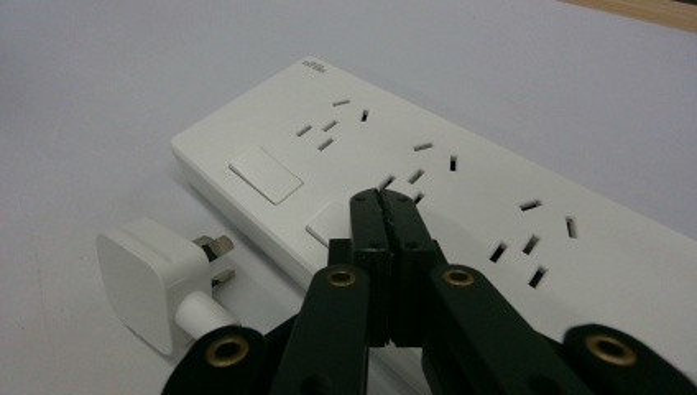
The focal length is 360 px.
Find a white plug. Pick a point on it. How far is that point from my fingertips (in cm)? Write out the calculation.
Where the fingertips would meet: pixel (376, 218), depth ≈ 11.2 cm
White plug: pixel (155, 267), depth ≈ 9.8 cm
Forward = object depth - fingertip depth = 9.8 - 11.2 = -1.4 cm
Right of the fingertips ≈ -6.2 cm
Down from the fingertips ≈ 1.3 cm
Distance = sqrt(forward^2 + right^2 + down^2) = sqrt((-1.4)^2 + (-6.2)^2 + 1.3^2) = 6.5 cm
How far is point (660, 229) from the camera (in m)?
0.112
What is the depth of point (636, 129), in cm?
17.5
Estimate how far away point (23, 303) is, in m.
0.134
